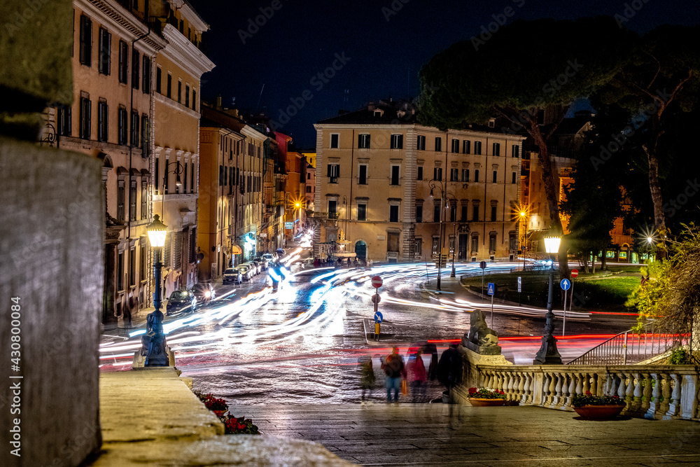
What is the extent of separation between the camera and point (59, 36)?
1617 millimetres

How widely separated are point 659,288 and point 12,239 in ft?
47.0

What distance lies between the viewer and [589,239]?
52062 mm

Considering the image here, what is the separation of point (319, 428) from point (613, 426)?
428 centimetres

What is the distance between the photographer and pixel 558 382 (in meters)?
13.9

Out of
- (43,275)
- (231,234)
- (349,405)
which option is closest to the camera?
(43,275)

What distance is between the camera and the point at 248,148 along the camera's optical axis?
66000mm

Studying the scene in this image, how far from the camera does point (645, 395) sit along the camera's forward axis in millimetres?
11867

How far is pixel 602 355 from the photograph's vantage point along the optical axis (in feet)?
54.9

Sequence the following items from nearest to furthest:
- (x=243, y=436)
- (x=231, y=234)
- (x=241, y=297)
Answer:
(x=243, y=436) → (x=241, y=297) → (x=231, y=234)

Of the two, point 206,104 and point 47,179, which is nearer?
point 47,179

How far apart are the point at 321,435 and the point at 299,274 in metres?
49.4

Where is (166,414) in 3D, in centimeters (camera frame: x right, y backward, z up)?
(-62, -246, -61)

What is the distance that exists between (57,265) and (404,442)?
7990mm

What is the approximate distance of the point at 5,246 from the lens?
1.39 metres

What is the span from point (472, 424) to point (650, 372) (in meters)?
3.13

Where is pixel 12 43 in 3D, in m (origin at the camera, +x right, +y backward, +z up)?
(-0.70, -1.50, 0.39)

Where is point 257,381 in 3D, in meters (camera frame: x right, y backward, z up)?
(-2.83, -22.17, -4.51)

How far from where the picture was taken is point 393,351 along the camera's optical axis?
708 inches

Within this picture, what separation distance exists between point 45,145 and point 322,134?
70056 mm

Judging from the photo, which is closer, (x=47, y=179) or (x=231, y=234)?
(x=47, y=179)

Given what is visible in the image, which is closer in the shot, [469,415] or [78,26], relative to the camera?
[469,415]

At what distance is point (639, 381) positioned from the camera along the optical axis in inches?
472
